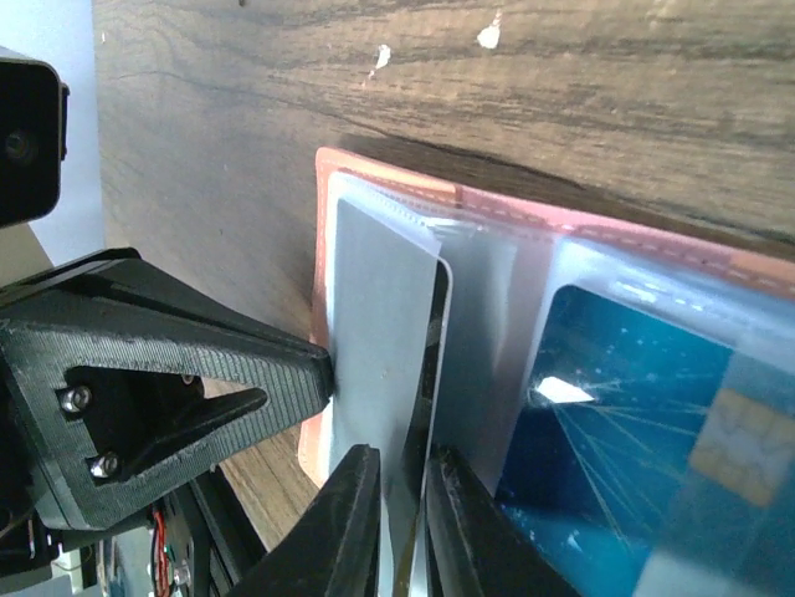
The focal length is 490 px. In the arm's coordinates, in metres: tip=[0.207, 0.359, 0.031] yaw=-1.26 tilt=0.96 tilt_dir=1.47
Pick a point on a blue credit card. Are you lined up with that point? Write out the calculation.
Blue credit card: at (622, 384)
Going straight down, the gripper lands at: (406, 472)
Error right in the image: about 0.040 m
Error up in the image: about 0.026 m
Image right, in the arm's axes = (cos(yaw), sin(yaw)) = (cos(-1.26), sin(-1.26)) = (0.306, -0.952)
Image up, in the arm's axes = (-sin(yaw), cos(yaw)) = (0.952, 0.306)
Move = error right * image right + error up * image up = 0.040 * (0.306, -0.952) + 0.026 * (0.952, 0.306) = (0.037, -0.030) m
Goal = tip + move = (0.207, 0.359) + (0.037, -0.030) = (0.244, 0.329) m
Distance to move = sqrt(0.037^2 + (-0.030)^2) = 0.048 m
Lined up (within 0.02 m)? 0.048 >= 0.02, so no
